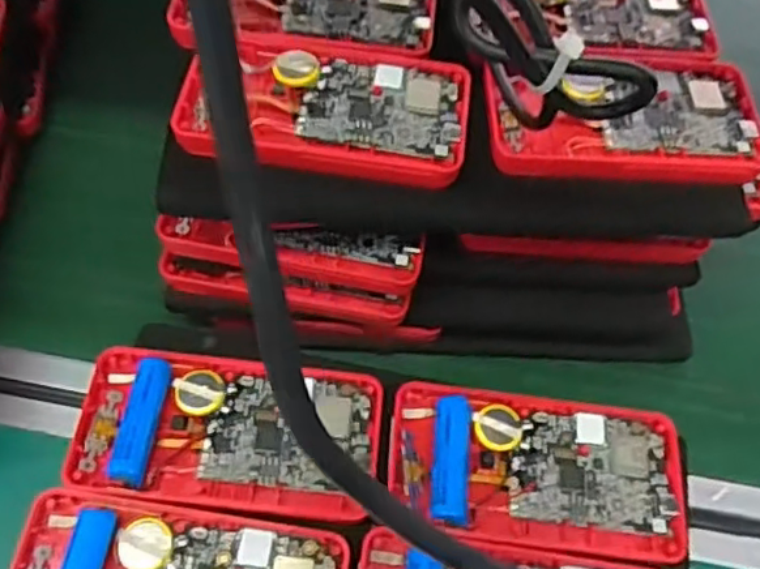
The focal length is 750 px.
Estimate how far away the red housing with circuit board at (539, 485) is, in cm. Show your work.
Edge pixels: (388, 453), (687, 493)
Physical size ≈ 12.4 cm
Size in pixels = sqrt((687 - 388)^2 + (493 - 453)^2) = 302 px
Depth = focal length * physical size / size in pixels = 750 * 12.4 / 302 = 30.8 cm
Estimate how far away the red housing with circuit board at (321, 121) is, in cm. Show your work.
Edge pixels: (178, 92), (467, 132)
Physical size ≈ 12.3 cm
Size in pixels = sqrt((467 - 178)^2 + (132 - 92)^2) = 292 px
Depth = focal length * physical size / size in pixels = 750 * 12.3 / 292 = 31.6 cm
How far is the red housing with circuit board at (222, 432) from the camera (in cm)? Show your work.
Edge pixels: (79, 415), (378, 452)
Physical size ≈ 12.2 cm
Size in pixels = sqrt((378 - 79)^2 + (452 - 415)^2) = 301 px
Depth = focal length * physical size / size in pixels = 750 * 12.2 / 301 = 30.4 cm
